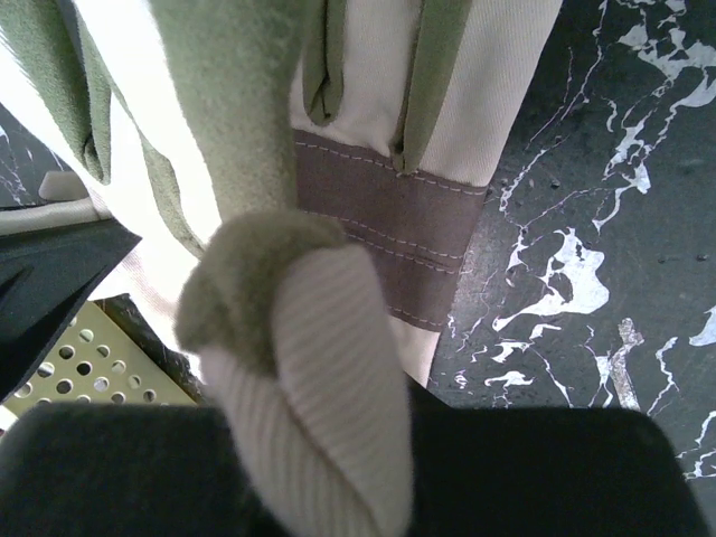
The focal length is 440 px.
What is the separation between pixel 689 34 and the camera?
117 millimetres

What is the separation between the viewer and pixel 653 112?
0.425ft

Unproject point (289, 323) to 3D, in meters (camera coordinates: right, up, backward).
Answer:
(-0.008, -0.006, -0.049)

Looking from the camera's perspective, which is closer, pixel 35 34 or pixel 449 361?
pixel 35 34

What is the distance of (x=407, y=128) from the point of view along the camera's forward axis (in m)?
0.148

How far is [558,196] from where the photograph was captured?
0.504 feet

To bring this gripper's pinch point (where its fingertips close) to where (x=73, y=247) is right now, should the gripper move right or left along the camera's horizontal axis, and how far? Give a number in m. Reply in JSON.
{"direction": "left", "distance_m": 0.097}

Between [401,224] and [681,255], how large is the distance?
0.099 m

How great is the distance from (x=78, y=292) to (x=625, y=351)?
217 millimetres

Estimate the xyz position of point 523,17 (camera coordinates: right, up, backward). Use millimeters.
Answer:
(47, 73, -124)

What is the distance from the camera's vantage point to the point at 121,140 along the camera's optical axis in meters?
0.118

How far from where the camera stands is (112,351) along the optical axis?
29.9 cm

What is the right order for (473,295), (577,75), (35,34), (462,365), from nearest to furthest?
(35,34)
(577,75)
(473,295)
(462,365)

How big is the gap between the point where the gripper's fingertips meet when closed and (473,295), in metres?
0.068

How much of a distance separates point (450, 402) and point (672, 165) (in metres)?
0.152

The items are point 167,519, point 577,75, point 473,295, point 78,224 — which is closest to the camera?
point 167,519

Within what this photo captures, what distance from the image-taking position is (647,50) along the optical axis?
0.122 metres

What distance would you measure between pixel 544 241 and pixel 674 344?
6.7cm

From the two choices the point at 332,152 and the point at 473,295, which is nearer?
the point at 332,152

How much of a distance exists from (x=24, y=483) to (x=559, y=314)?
0.608ft

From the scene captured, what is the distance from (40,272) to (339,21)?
12.9 cm

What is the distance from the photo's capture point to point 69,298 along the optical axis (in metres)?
0.162

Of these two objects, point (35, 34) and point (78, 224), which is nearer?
point (35, 34)

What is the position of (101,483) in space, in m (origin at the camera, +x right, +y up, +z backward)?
(-0.018, -0.014, -0.030)

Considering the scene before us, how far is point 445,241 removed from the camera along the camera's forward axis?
17.3 cm

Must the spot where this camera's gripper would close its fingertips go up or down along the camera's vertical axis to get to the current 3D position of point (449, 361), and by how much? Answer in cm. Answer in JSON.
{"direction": "down", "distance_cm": 2.5}

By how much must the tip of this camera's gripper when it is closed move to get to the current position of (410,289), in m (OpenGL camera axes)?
(0.024, 0.013, -0.035)
